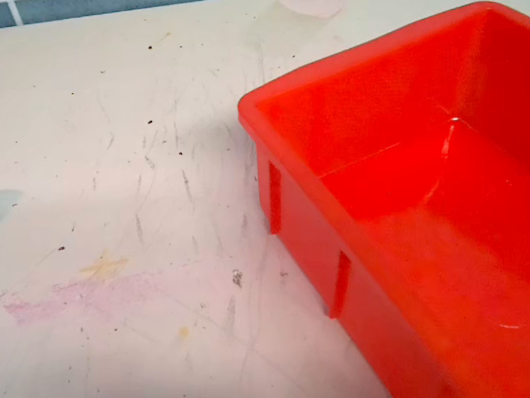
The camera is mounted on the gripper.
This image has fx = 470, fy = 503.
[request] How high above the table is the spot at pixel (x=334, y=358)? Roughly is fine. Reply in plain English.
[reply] The spot at pixel (x=334, y=358) is 0 inches above the table.
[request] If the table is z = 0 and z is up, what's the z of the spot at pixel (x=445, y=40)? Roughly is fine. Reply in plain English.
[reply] The spot at pixel (x=445, y=40) is 2 inches above the table.
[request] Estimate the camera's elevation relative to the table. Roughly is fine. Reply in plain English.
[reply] The lens's height over the table is 7 inches.
